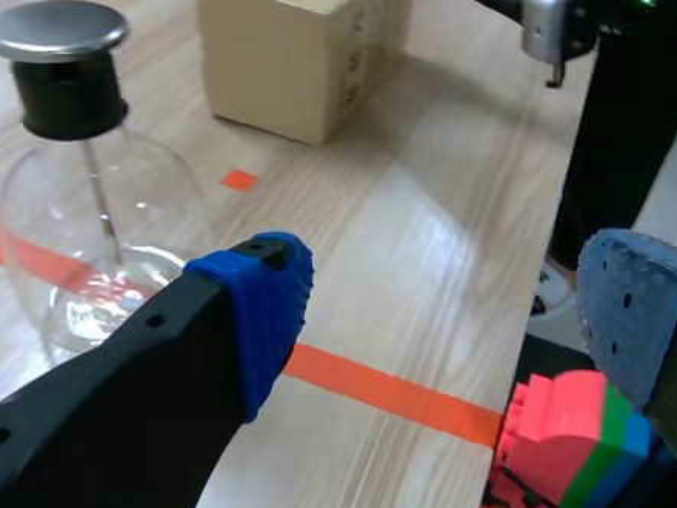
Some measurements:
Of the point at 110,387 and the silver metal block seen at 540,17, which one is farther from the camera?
The silver metal block seen at 540,17
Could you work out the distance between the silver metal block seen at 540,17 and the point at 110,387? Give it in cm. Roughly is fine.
~34 centimeters
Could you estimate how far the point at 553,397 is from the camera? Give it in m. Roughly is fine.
~0.25 meters
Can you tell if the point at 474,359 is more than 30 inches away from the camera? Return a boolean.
False
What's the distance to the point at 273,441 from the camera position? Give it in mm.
~281 millimeters
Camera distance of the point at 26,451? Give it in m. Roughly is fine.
~0.07 meters
